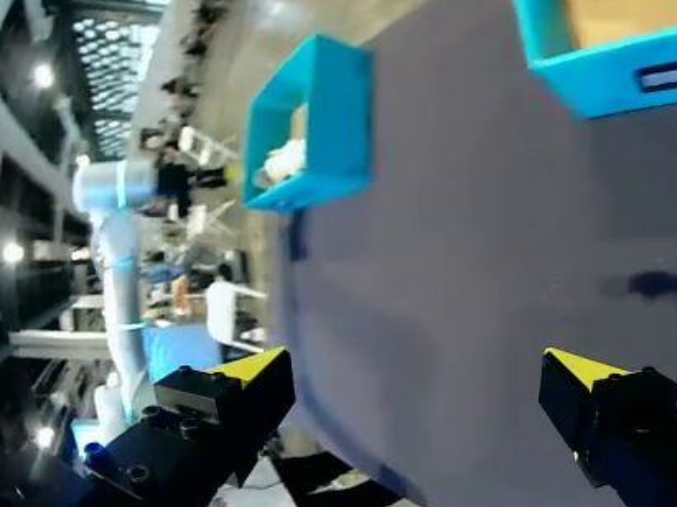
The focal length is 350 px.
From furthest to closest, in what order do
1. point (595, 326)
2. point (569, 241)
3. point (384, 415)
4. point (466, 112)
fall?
1. point (384, 415)
2. point (466, 112)
3. point (569, 241)
4. point (595, 326)

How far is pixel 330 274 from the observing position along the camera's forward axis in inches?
30.43

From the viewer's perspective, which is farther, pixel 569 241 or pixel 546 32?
pixel 569 241

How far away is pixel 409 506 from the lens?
1697 mm

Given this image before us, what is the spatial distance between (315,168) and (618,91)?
0.471m

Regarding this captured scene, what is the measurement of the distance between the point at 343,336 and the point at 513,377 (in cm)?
40.3

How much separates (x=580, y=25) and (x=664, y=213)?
0.255 metres

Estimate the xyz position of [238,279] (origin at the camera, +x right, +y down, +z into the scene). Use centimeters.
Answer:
(-114.6, 29.4, 381.4)

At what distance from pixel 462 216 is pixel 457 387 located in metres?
0.259

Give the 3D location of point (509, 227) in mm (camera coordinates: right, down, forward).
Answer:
(215, -31, 398)

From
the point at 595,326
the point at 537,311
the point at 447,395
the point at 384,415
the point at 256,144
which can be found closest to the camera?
the point at 595,326

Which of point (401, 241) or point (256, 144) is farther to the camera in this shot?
point (256, 144)

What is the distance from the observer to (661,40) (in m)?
0.129

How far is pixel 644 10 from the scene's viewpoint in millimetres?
199

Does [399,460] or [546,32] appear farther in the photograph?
[399,460]

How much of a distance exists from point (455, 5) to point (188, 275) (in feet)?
12.924

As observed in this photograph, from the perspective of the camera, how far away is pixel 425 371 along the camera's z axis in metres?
0.529

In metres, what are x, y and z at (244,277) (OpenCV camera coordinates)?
(-1.071, 0.275, 3.832)

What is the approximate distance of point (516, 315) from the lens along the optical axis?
392mm

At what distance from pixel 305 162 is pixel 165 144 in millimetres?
7531

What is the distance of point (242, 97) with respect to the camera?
4337 millimetres

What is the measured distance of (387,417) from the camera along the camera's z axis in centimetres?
61.8

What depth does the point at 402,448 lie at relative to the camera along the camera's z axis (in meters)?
0.583
